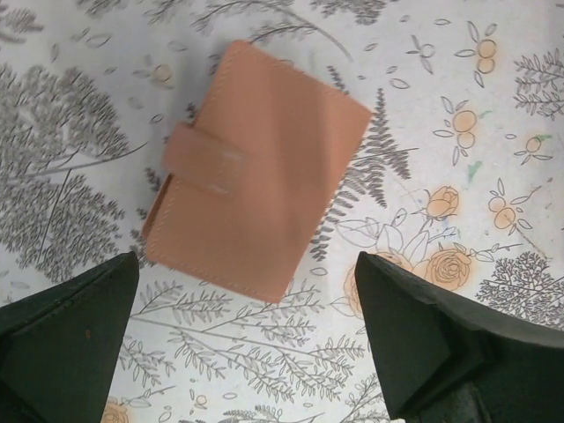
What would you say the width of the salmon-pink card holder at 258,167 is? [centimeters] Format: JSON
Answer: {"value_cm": 8.0}
